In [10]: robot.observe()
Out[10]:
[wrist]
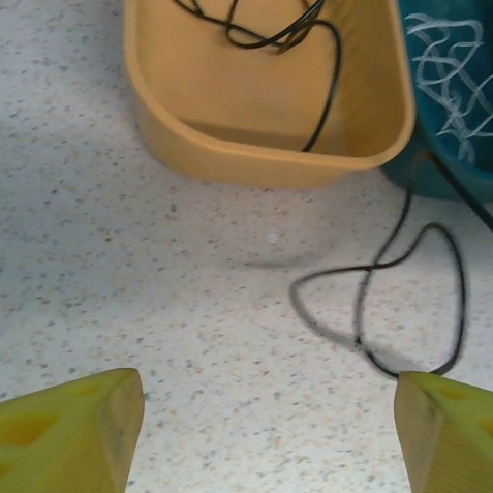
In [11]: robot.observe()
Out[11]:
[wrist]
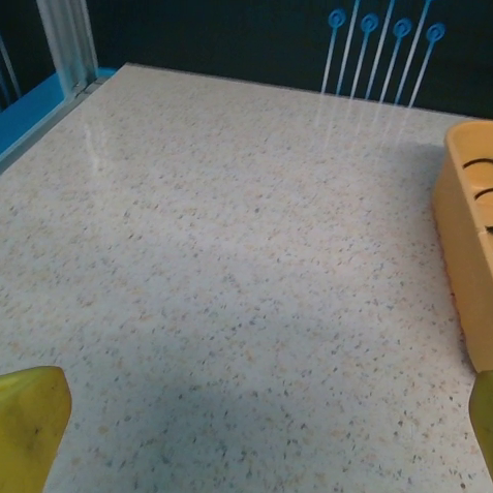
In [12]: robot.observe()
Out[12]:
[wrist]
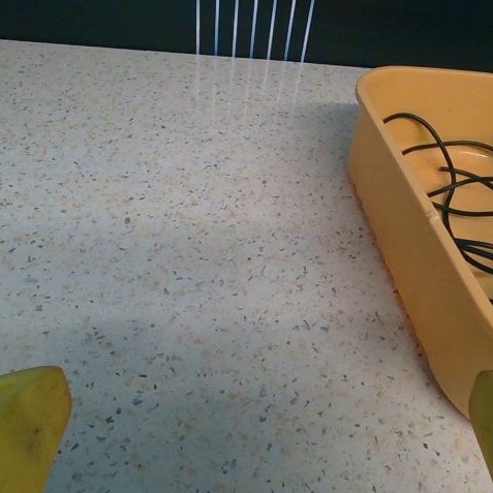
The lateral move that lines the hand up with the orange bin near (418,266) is 70 mm to the right.
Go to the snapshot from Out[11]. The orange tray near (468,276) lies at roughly 248 mm from the camera.
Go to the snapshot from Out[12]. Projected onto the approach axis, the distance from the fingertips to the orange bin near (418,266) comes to 97 mm.
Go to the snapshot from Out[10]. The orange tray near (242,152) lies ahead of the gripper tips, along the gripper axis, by 120 mm.
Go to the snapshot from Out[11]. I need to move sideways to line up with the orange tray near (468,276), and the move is 124 mm to the right.
